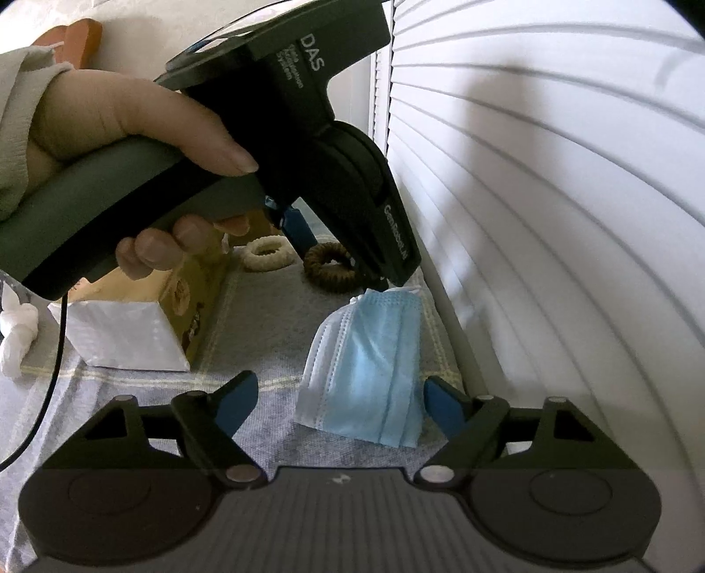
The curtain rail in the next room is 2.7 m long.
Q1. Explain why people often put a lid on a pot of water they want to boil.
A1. A lid traps heat and steam, so the water boils sooner.

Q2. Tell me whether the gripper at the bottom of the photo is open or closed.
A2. The gripper is open, with its two jaws apart.

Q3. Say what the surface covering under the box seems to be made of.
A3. It seems to be made of woven fabric.

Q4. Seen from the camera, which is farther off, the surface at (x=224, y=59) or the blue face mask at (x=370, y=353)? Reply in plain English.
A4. Of the surface at (x=224, y=59) and the blue face mask at (x=370, y=353), the one with the larger depth is the blue face mask at (x=370, y=353).

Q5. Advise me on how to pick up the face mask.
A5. Pinch it gently by an edge so the thin layers don't get creased or torn.

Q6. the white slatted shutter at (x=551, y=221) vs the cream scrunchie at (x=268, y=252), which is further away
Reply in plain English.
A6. For the white slatted shutter at (x=551, y=221) versus the cream scrunchie at (x=268, y=252), the deeper object is the cream scrunchie.

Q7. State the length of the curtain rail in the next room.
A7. 2.7 m

